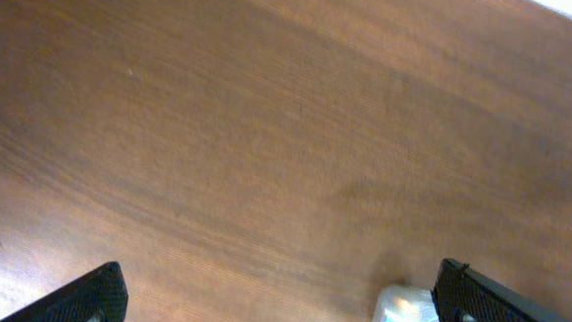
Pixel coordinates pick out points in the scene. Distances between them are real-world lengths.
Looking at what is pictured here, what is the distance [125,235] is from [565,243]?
0.50m

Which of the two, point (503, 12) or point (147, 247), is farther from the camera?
point (503, 12)

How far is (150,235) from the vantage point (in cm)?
33.7

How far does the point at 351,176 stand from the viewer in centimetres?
36.0

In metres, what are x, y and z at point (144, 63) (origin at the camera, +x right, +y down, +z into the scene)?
(-0.154, -0.106, 0.348)

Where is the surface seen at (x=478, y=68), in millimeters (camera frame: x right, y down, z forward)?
(230, -110, 383)

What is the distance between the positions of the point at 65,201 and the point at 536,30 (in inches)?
22.80

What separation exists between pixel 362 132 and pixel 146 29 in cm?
26.5

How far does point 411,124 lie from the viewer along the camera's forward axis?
371 mm

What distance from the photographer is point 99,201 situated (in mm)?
334

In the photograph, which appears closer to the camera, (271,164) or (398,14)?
(271,164)

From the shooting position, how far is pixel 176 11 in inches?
13.96

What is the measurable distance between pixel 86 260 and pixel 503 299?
37.2cm

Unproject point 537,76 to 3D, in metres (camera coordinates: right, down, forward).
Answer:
(0.307, -0.103, 0.390)

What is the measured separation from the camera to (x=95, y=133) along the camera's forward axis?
0.34 meters

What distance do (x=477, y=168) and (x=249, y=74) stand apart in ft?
0.94

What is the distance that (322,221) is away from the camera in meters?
0.35

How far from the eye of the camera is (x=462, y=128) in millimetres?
377

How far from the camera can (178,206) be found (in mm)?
341

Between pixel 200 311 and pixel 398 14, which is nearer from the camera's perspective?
pixel 200 311

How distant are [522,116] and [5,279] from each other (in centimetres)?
60.0
